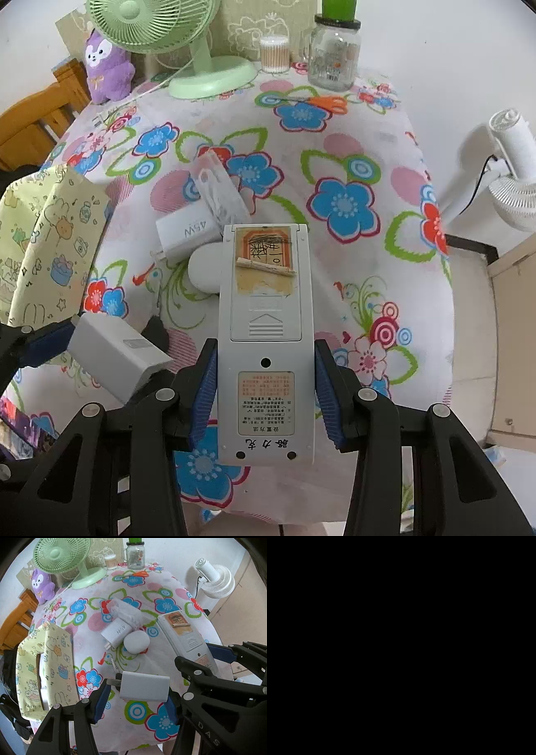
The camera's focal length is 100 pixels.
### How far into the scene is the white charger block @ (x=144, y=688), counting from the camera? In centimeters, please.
Approx. 8.7 cm

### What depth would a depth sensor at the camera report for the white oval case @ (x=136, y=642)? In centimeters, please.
Approx. 21.1 cm

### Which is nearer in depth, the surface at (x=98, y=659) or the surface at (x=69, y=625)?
The surface at (x=98, y=659)

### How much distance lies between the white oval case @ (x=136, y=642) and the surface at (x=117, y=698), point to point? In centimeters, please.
Approx. 12.2 cm

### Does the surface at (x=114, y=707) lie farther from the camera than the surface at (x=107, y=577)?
No

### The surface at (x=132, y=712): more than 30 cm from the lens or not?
No

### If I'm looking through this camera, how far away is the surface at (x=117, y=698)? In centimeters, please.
Approx. 19.5 cm

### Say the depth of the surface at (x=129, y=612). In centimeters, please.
Approx. 20.1 cm

